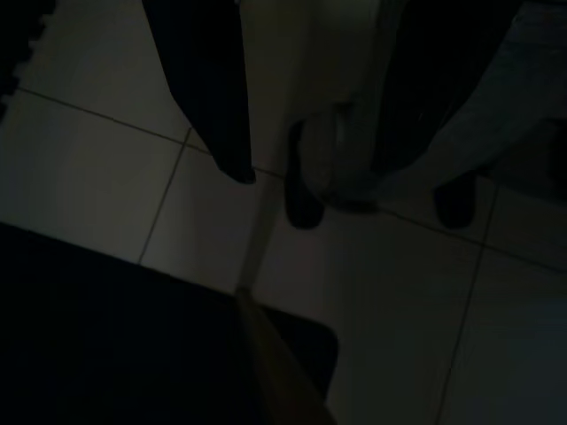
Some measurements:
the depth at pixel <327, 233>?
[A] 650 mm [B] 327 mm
A
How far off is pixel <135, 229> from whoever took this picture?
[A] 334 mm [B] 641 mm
B
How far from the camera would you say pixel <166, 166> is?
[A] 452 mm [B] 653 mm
B
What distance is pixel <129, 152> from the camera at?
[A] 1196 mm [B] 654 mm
B
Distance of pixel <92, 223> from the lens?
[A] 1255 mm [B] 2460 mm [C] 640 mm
C
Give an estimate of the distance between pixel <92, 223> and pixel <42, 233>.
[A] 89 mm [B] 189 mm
A
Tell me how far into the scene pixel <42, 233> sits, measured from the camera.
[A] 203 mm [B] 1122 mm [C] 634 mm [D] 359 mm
C
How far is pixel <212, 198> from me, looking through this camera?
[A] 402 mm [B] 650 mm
B
